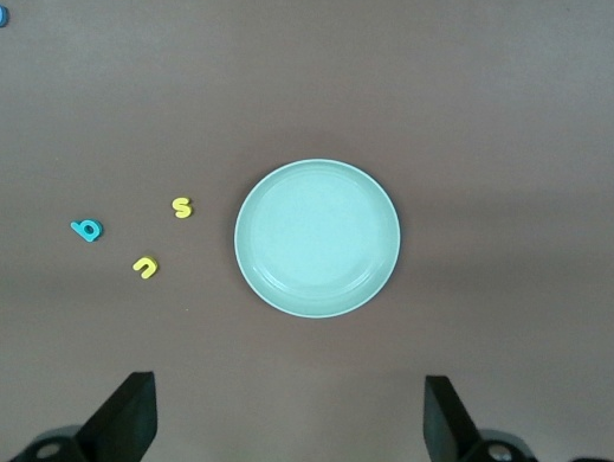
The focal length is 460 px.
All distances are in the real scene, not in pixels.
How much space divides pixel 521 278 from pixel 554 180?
133 mm

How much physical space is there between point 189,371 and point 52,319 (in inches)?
7.39

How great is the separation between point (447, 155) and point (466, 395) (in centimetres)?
33.7

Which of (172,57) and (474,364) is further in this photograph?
(474,364)

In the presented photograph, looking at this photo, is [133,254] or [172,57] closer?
[172,57]

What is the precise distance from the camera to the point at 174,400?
2.091ft

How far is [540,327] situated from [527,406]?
0.124 meters

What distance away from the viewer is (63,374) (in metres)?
0.624

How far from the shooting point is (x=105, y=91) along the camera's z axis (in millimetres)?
525

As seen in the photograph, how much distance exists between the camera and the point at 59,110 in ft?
1.739

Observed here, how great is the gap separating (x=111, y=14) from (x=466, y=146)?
43.2cm

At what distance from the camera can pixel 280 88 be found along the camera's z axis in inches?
20.64

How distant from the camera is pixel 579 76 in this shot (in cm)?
52.1

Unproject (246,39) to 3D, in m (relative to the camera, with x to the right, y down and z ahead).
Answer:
(-0.068, -0.215, 0.509)

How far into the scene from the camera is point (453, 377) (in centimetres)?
62.9

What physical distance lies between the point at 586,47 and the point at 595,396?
47.4 centimetres

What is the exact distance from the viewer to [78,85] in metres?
0.523

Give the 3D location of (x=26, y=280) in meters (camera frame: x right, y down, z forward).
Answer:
(-0.352, 0.061, 0.587)

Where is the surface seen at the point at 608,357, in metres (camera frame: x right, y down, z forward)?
(0.421, 0.176, 0.622)

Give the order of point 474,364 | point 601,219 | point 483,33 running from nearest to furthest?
point 483,33, point 601,219, point 474,364

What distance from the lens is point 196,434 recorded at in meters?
0.652

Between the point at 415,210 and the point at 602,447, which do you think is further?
the point at 602,447

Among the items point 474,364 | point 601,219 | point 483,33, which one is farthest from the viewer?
point 474,364
